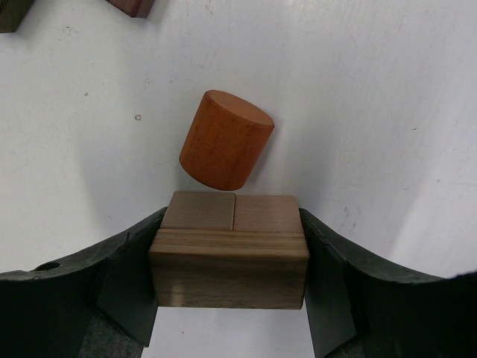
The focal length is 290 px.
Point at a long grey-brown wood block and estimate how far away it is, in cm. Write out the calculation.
Position in the image: (229, 268)
Edge pixels: (150, 248), (308, 252)
Apparent size = √((308 − 150)² + (252 − 248)²) = 158 px
True size ≈ 5.8 cm
Distance = focal length × true size ÷ apparent size = 290 × 5.8 ÷ 158 = 10.6 cm
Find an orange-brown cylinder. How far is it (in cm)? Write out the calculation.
Position in the image: (226, 140)
Edge pixels: (191, 125), (257, 159)
Apparent size = √((257 − 191)² + (159 − 125)²) = 74 px
True size ≈ 2.8 cm
Distance = focal length × true size ÷ apparent size = 290 × 2.8 ÷ 74 = 11.0 cm
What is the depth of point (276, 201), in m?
0.138
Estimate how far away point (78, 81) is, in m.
0.120
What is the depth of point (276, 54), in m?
0.114
